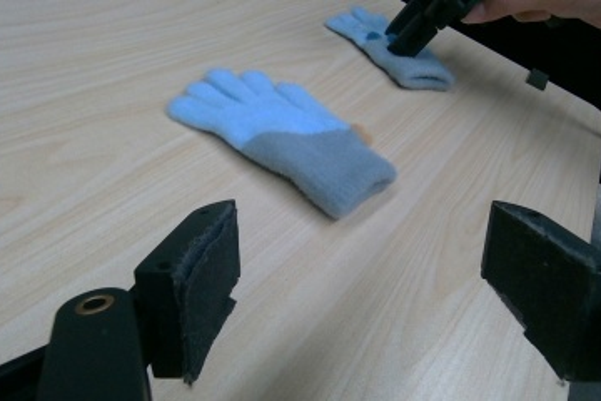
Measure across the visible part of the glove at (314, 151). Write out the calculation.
Actual size ≈ 13.2 cm
Edge pixels: (201, 81), (380, 191)
Size in pixels = √((380 − 201)² + (191 − 81)²) = 210 px
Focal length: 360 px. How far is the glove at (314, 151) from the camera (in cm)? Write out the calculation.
Depth = focal length × actual size / size in pixels = 360 × 13.2 / 210 = 22.6 cm
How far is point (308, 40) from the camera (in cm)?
31.5
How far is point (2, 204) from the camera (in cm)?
14.9
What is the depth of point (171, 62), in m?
0.24
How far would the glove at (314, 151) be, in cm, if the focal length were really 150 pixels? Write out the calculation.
Depth = focal length × actual size / size in pixels = 150 × 13.2 / 210 = 9.4 cm
